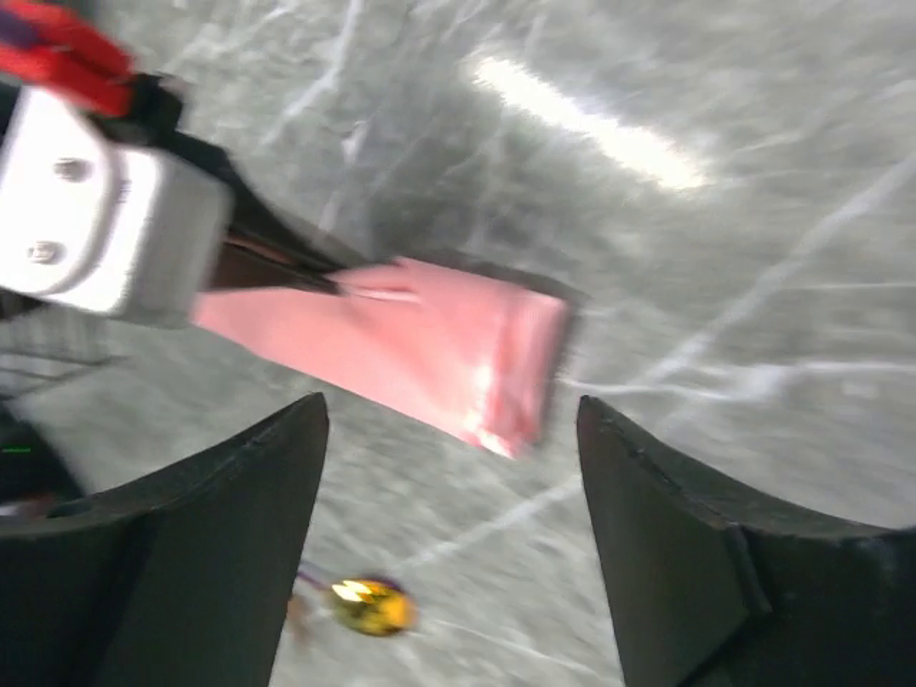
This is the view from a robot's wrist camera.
How far the fingers are from the pink napkin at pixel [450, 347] (cm)? Round it. 12 centimetres
